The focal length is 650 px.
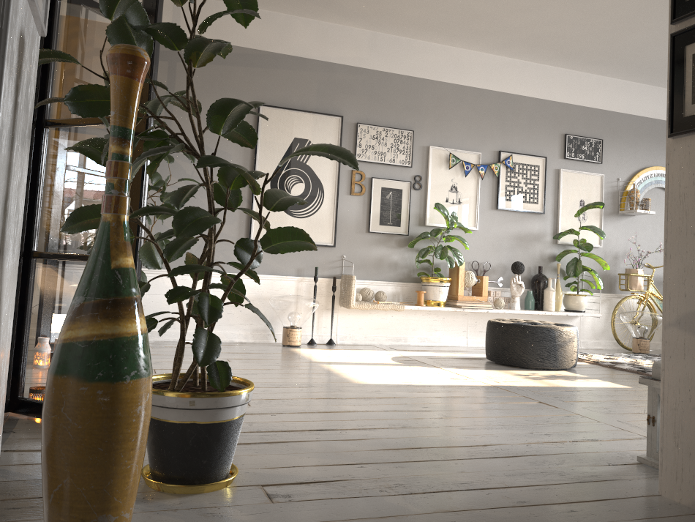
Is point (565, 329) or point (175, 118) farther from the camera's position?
point (565, 329)

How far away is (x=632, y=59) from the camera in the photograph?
6.52m

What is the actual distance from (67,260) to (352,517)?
1.57 meters

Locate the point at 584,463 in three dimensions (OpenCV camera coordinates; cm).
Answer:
(89, 76, 248)

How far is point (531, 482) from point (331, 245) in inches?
155

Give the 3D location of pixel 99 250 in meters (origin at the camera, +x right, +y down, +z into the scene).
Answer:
(-0.52, -0.02, 1.35)

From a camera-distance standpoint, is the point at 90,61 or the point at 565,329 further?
the point at 565,329

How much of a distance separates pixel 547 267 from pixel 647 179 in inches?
65.6

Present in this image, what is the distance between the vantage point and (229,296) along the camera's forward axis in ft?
7.28

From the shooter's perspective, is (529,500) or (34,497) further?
(529,500)

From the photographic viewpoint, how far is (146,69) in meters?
1.40

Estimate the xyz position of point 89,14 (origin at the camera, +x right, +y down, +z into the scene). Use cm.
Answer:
(-107, -102, 264)

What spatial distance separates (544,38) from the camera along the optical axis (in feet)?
19.9

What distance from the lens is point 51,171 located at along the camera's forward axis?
2.68 metres

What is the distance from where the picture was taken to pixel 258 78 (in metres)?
5.77

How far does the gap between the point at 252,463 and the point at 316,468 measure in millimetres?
216

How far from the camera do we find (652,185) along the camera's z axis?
7279mm

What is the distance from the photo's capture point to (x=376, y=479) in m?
2.14

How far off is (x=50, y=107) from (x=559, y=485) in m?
2.45

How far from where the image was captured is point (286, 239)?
1977 millimetres

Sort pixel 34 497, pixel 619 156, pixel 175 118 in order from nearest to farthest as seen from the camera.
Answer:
pixel 34 497 < pixel 175 118 < pixel 619 156

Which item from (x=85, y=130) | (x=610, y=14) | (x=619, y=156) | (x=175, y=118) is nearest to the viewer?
(x=175, y=118)

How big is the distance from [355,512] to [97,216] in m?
1.24
